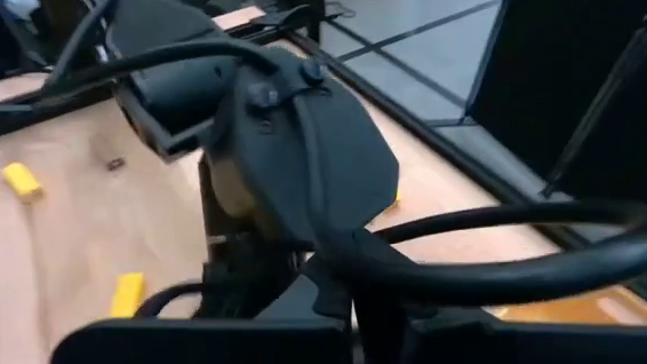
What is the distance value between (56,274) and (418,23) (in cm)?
266.6

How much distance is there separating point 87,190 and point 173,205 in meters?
0.126

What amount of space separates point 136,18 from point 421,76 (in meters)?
2.095

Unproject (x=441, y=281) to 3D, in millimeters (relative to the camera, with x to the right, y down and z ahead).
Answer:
(21, 17, 65)

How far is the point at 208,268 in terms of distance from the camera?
20.1 cm

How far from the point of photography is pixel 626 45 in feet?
3.512

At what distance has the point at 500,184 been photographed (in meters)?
0.445

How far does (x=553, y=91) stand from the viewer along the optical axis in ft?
4.445

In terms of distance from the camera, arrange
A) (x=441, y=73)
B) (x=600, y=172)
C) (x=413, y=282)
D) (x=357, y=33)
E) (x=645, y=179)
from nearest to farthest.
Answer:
1. (x=413, y=282)
2. (x=645, y=179)
3. (x=600, y=172)
4. (x=441, y=73)
5. (x=357, y=33)

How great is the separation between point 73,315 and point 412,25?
2.645 meters

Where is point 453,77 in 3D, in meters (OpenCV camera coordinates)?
(0.744, -0.602, 2.121)

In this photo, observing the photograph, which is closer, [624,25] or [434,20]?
[624,25]

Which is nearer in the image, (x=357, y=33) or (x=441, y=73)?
(x=441, y=73)

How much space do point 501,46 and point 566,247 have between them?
134.7 centimetres

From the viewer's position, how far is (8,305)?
0.375m

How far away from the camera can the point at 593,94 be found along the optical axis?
1.221 meters

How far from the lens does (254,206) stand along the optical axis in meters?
0.138

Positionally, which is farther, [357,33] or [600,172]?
[357,33]

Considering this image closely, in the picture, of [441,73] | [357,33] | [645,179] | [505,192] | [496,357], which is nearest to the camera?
[496,357]

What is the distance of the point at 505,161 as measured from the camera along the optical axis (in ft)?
5.531

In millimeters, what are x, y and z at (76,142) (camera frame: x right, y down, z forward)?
(-372, -59, 544)

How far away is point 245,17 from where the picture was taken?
786 millimetres

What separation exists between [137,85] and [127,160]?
1.272 ft
